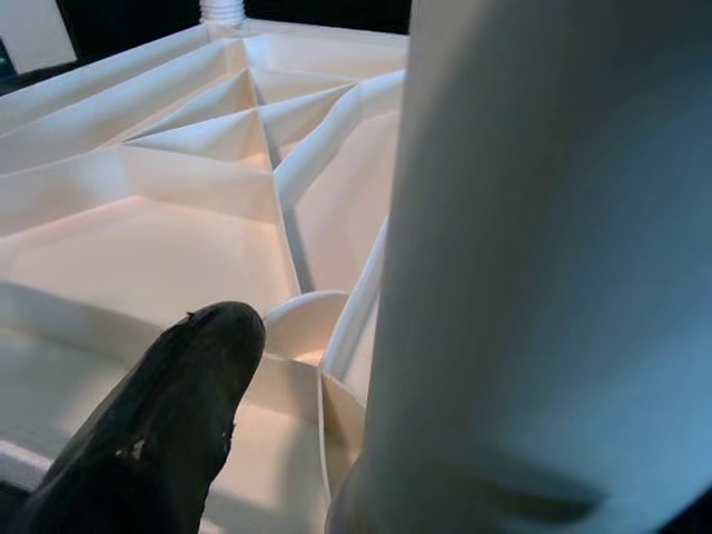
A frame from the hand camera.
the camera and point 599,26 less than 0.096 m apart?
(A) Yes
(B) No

(A) Yes

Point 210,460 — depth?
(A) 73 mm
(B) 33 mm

(A) 73 mm

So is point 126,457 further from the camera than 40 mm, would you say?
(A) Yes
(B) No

(A) Yes

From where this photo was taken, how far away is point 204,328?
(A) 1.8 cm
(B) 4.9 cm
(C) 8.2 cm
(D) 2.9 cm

(C) 8.2 cm

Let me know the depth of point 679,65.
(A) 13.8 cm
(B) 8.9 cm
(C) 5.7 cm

(C) 5.7 cm

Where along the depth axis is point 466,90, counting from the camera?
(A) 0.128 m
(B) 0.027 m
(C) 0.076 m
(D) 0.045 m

(C) 0.076 m

